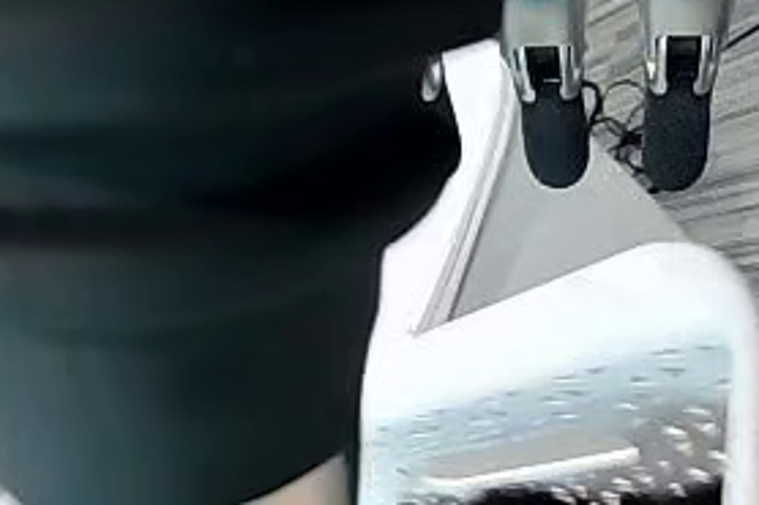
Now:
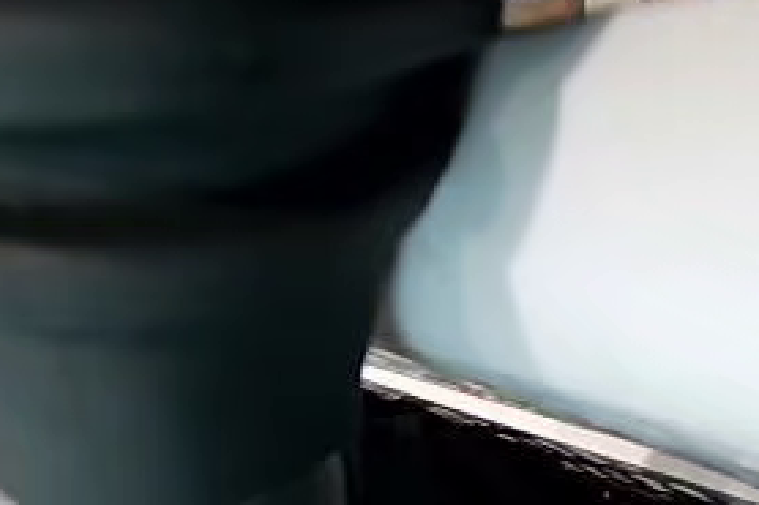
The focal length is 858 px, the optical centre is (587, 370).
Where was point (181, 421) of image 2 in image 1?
on the gripper
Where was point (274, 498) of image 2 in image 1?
on the gripper
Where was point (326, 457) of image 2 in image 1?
on the gripper
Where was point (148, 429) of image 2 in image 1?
on the gripper
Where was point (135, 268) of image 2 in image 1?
on the gripper
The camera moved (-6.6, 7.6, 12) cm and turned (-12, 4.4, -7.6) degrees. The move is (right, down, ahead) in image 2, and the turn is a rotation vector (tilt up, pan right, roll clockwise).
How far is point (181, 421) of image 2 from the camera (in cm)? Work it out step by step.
Same point in image 1: it moves with the camera, so can't triangulate
Depth by eye ≈ 5.5 cm
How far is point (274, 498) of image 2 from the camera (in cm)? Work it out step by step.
Same point in image 1: it moves with the camera, so can't triangulate
Depth by eye ≈ 6.1 cm
